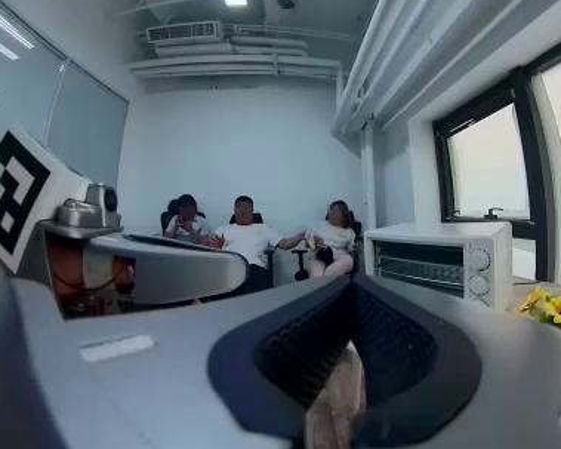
Not the pixel distance, the real one: how far is the point at [441, 113] from the point at [462, 110] in inches? Answer in JSON.
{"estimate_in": 7.6}
Depth to the point at [410, 31], please. I need it in inches. Answer in JSON.
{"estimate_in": 28.0}
Could you estimate how far the point at [462, 110] is from the camera in inches? Answer in JSON.
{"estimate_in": 41.7}
In the actual world, the point at [410, 31] is how far from the point at [341, 261] in inches? Answer in JSON.
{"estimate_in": 69.5}
